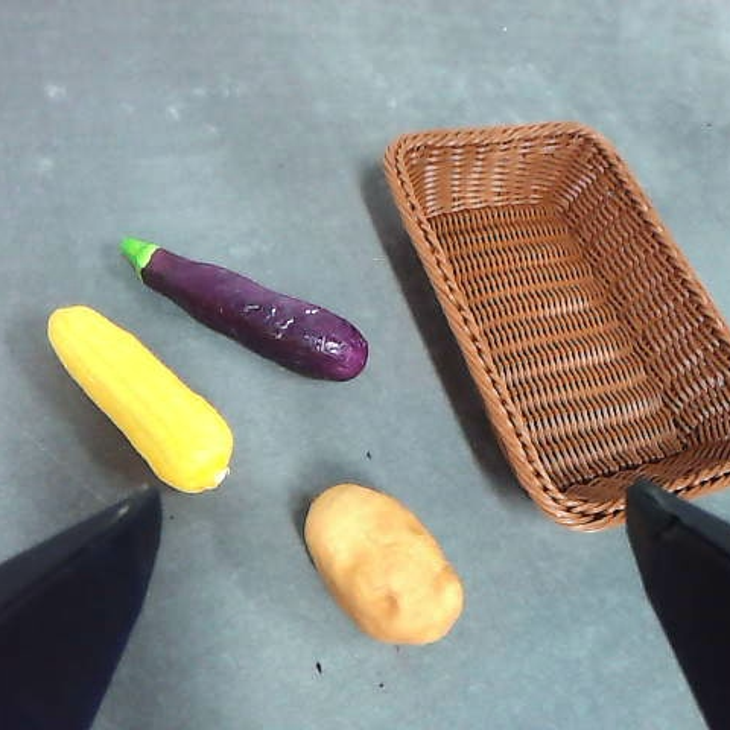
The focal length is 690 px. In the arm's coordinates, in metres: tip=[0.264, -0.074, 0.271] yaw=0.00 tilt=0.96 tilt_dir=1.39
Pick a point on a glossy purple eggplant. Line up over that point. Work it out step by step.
Glossy purple eggplant: pixel (250, 311)
Spot straight below the gripper: (273, 703)
Gap right in the image ≈ -0.036 m
Gap up in the image ≈ 0.205 m
Image right, in the arm's axes = (cos(yaw), sin(yaw)) = (cos(0.00), sin(0.00)) = (1.000, 0.000)
Image up, in the arm's axes = (-sin(yaw), cos(yaw)) = (0.000, 1.000)
Move = gap right × image right + gap up × image up = -0.036 × (1.000, 0.000) + 0.205 × (0.000, 1.000) = (-0.036, 0.205) m
New position = tip + move = (0.264, -0.074) + (-0.036, 0.205) = (0.228, 0.131) m
Distance to move = √((-0.036)² + 0.205²) = 0.208 m
Lined up already (within 0.02 m)? 0.208 ≥ 0.02, so no
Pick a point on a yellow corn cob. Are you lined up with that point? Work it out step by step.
Yellow corn cob: pixel (140, 396)
Spot straight below the gripper: (273, 703)
Gap right in the image ≈ -0.086 m
Gap up in the image ≈ 0.138 m
Image right, in the arm's axes = (cos(yaw), sin(yaw)) = (cos(0.00), sin(0.00)) = (1.000, 0.000)
Image up, in the arm's axes = (-sin(yaw), cos(yaw)) = (0.000, 1.000)
Move = gap right × image right + gap up × image up = -0.086 × (1.000, 0.000) + 0.138 × (0.000, 1.000) = (-0.086, 0.138) m
New position = tip + move = (0.264, -0.074) + (-0.086, 0.138) = (0.178, 0.064) m
Distance to move = √((-0.086)² + 0.138²) = 0.163 m
Lined up (within 0.02 m)? 0.163 ≥ 0.02, so no
